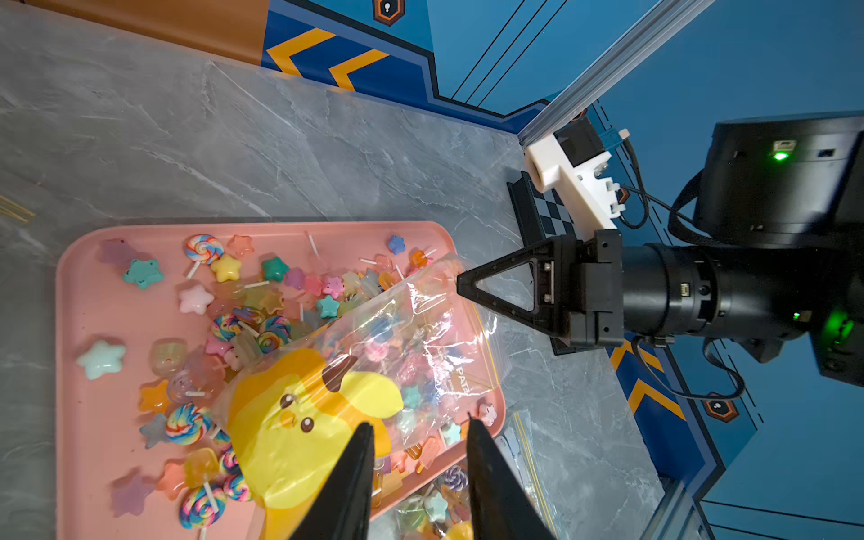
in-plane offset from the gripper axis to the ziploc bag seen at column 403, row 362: 13 mm to the left / 60 mm down
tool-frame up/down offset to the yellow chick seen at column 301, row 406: 53 mm down
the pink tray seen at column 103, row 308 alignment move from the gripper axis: 234 mm to the left / 39 mm down
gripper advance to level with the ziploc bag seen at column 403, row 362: 93 mm
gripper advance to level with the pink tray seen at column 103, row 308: 123 mm
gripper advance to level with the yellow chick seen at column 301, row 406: 55 mm
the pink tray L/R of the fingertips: left
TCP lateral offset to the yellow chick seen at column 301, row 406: 67 mm to the left
